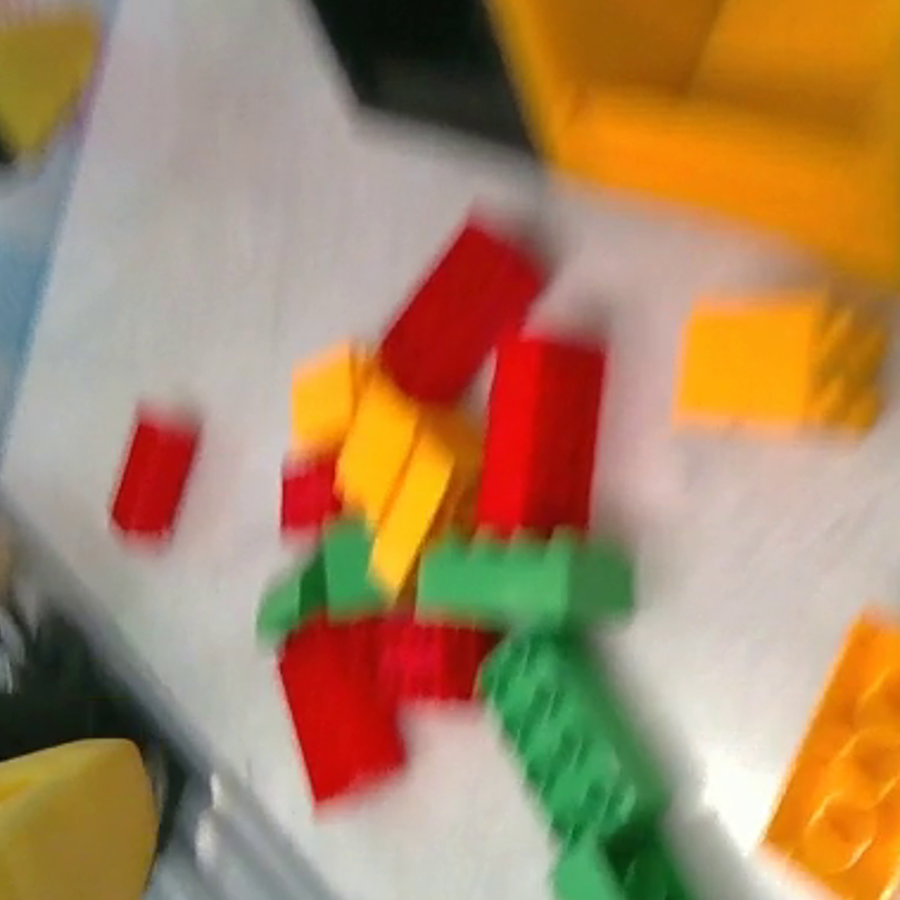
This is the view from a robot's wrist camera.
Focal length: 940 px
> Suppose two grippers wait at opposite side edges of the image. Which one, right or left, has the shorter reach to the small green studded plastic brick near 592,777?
right
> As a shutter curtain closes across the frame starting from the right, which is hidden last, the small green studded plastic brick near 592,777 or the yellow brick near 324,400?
the yellow brick
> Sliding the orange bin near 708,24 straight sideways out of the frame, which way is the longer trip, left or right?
left
